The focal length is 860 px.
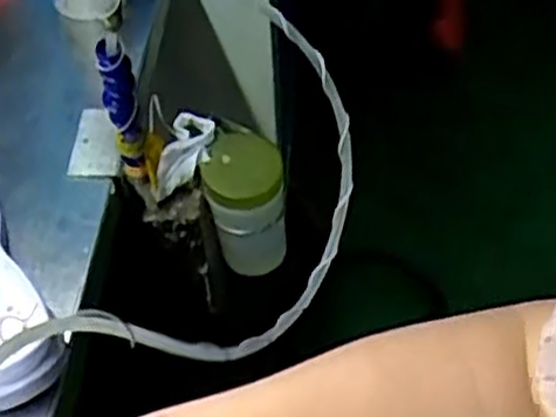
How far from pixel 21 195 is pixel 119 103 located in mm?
124

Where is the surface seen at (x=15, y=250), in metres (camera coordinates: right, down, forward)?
(-0.212, 0.034, 0.689)

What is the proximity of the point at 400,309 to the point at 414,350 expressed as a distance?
120.5cm

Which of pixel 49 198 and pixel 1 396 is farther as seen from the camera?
pixel 49 198

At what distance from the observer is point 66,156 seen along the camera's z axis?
2.530ft

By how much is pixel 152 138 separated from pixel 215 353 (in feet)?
1.005

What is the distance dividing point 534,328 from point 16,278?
40.0 centimetres

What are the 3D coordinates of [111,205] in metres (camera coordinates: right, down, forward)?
(-0.146, -0.003, 0.751)

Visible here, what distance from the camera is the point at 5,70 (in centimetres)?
83.6

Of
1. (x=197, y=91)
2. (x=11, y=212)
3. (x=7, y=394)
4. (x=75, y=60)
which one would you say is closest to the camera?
(x=7, y=394)

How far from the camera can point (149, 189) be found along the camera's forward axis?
29.98 inches

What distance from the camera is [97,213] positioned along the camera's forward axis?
0.718m

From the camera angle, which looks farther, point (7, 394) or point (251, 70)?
point (251, 70)

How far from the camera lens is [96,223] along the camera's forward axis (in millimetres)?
713

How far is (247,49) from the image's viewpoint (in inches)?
46.47

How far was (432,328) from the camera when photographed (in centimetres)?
38.3

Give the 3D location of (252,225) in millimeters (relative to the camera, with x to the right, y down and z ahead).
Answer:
(-24, 16, 809)

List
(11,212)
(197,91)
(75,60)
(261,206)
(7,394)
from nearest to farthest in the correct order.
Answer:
(7,394) < (11,212) < (261,206) < (75,60) < (197,91)

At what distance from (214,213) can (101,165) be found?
120 mm

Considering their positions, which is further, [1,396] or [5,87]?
[5,87]

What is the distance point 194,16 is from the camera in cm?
101.3

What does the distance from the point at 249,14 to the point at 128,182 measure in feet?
1.477

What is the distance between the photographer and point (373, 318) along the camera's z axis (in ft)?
5.125
